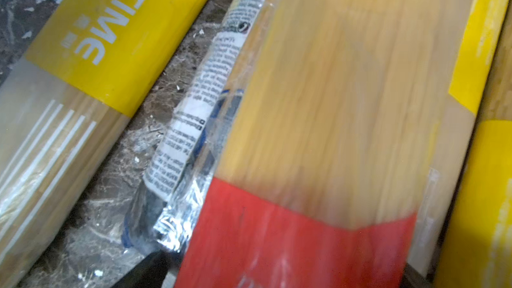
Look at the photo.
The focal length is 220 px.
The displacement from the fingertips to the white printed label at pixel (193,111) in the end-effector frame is 4cm to the left, 5cm up and 4cm forward.
